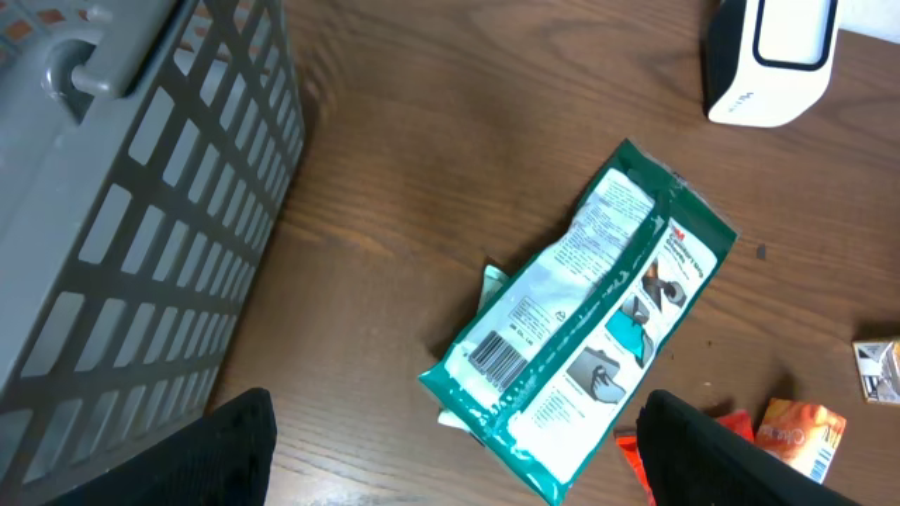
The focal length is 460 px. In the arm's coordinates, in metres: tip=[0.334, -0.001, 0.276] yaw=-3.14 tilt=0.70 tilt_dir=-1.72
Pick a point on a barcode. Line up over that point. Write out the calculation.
Barcode: pixel (495, 357)
Spot straight below the gripper: (407, 374)
Gap right in the image ≈ 0.063 m
Gap up in the image ≈ 0.013 m
Image right, in the arm's axes = (cos(yaw), sin(yaw)) = (cos(-3.14), sin(-3.14)) = (-1.000, -0.002)
Image up, in the arm's axes = (-sin(yaw), cos(yaw)) = (0.002, -1.000)
Move = gap right × image right + gap up × image up = 0.063 × (-1.000, -0.002) + 0.013 × (0.002, -1.000) = (-0.063, -0.013) m
Goal = tip + move = (0.334, -0.001) + (-0.063, -0.013) = (0.271, -0.014) m
Length of the move = √((-0.063)² + (-0.013)²) = 0.064 m
Already lined up (within 0.02 m)? 0.064 ≥ 0.02, so no
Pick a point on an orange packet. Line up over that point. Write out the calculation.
Orange packet: pixel (802, 429)
Spot straight below the gripper: (407, 374)
Gap right in the image ≈ 0.304 m
Gap up in the image ≈ -0.039 m
Image right, in the arm's axes = (cos(yaw), sin(yaw)) = (cos(-3.14), sin(-3.14)) = (-1.000, -0.002)
Image up, in the arm's axes = (-sin(yaw), cos(yaw)) = (0.002, -1.000)
Move = gap right × image right + gap up × image up = 0.304 × (-1.000, -0.002) + (-0.039) × (0.002, -1.000) = (-0.304, 0.038) m
Goal = tip + move = (0.334, -0.001) + (-0.304, 0.038) = (0.030, 0.037) m
Length of the move = √((-0.304)² + 0.038²) = 0.306 m
Already lined up (within 0.02 m)? 0.306 ≥ 0.02, so no
